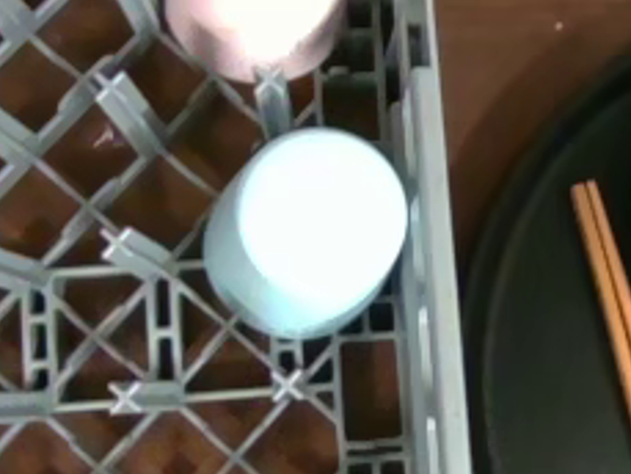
The point at (400, 238) has a depth from the camera of thirty centimetres.
Of the point at (1, 174) and the point at (265, 285), the camera is farther from the point at (1, 174).
The Euclidean distance from the point at (53, 210) to the point at (400, 238) measures seventeen centimetres.
Seen from the camera, the point at (53, 210) lies at a depth of forty-one centimetres.
The point at (298, 59) appears at a camera distance of thirty-eight centimetres.
Seen from the camera, the point at (318, 403) lies at a depth of thirty-eight centimetres.
